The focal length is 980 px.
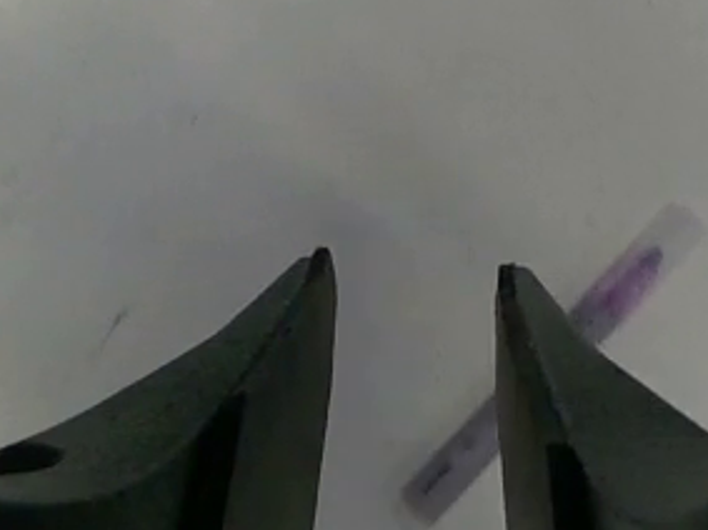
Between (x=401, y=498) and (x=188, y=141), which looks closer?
(x=188, y=141)

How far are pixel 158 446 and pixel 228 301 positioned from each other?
0.544 feet

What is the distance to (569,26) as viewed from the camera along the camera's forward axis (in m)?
0.255

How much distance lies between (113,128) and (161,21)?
27 mm

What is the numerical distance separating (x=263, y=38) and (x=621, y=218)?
0.370ft

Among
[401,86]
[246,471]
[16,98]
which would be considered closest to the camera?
[246,471]

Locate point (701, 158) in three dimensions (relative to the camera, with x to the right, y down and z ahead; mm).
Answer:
(102, -31, 277)

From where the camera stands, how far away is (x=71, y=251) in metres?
0.235

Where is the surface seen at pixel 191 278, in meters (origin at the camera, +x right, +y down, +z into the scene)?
(-0.039, 0.003, 0.244)

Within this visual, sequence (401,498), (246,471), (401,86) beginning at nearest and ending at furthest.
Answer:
(246,471) → (401,86) → (401,498)

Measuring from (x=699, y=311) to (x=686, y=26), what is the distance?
3.35 inches

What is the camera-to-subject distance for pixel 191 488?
3.16 inches

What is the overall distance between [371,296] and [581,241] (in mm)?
62

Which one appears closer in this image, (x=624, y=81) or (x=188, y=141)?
(x=188, y=141)

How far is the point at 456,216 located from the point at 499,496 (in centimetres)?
8.3

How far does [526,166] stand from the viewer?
261 mm

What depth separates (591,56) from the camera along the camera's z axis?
25.9 cm

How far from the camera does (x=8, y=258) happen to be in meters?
0.231

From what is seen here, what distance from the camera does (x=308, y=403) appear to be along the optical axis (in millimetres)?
134

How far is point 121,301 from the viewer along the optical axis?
0.241m

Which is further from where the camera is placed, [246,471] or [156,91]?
[156,91]

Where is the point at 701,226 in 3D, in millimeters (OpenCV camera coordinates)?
(103, -11, 282)

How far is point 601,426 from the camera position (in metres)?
0.085
